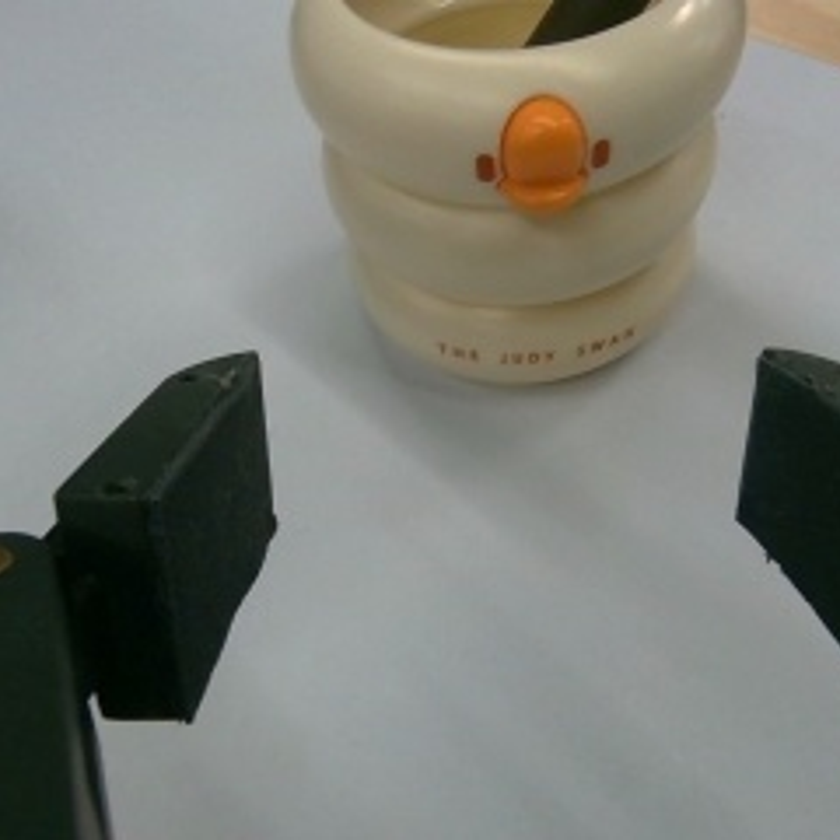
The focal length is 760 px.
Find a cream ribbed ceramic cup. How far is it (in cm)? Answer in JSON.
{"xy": [519, 159], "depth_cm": 14.8}
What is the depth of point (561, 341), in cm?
19.9
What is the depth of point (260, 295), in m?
0.251
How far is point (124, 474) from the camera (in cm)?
7.3
